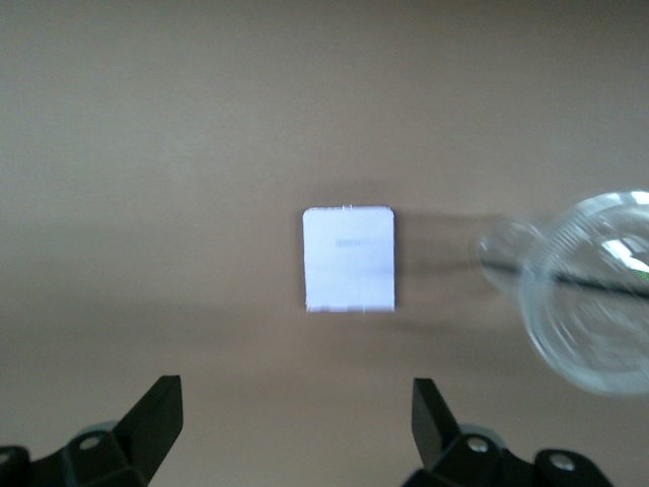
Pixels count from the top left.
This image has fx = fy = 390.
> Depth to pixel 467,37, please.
approximately 12.2 in
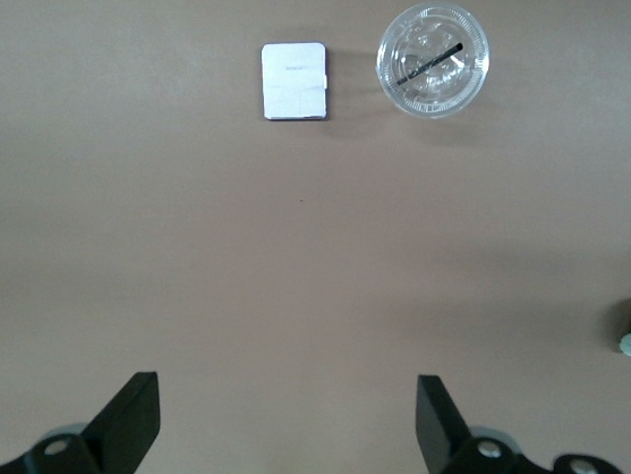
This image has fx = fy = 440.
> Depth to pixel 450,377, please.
approximately 23.8 in
